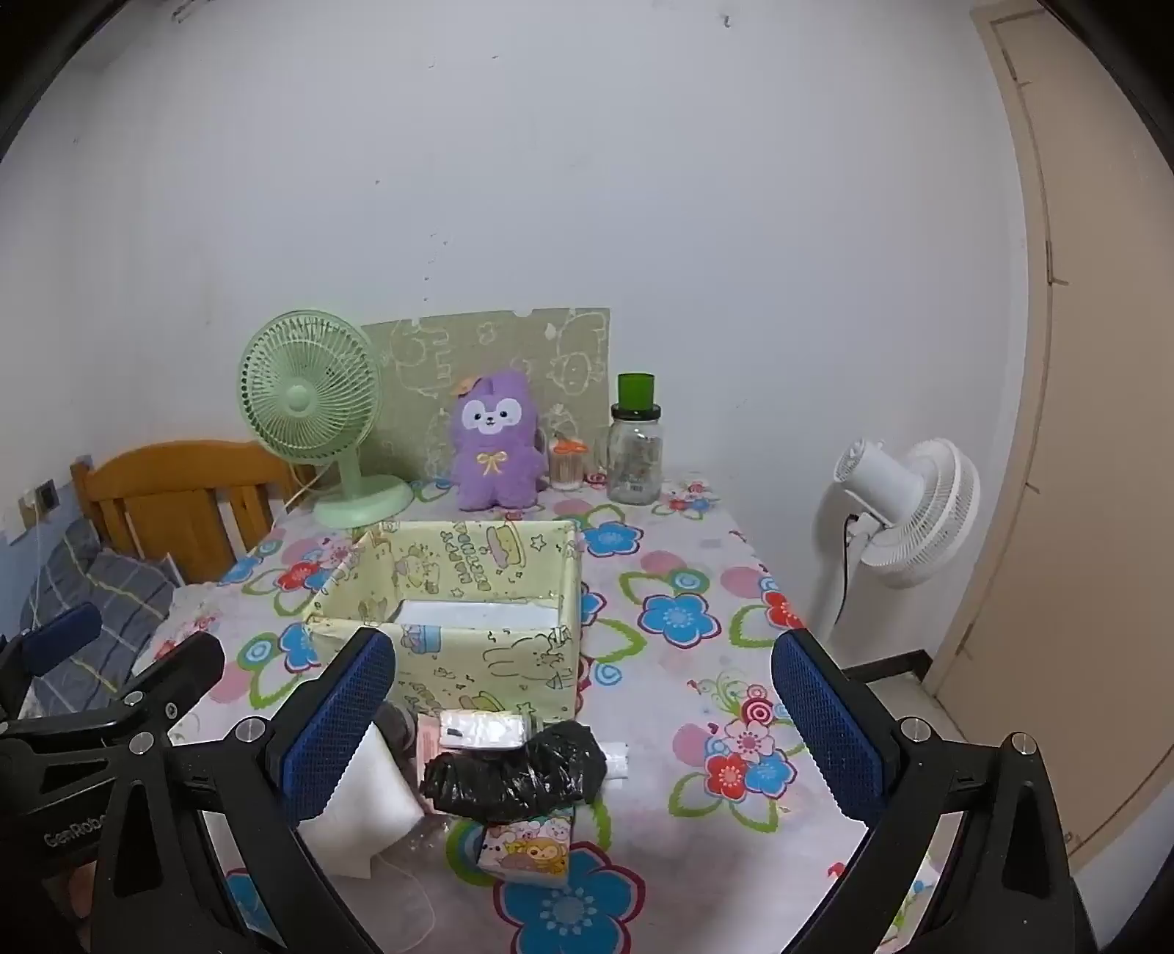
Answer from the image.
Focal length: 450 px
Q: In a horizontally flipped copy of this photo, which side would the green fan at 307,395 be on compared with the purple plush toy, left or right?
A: right
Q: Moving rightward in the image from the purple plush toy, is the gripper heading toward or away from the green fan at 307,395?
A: away from
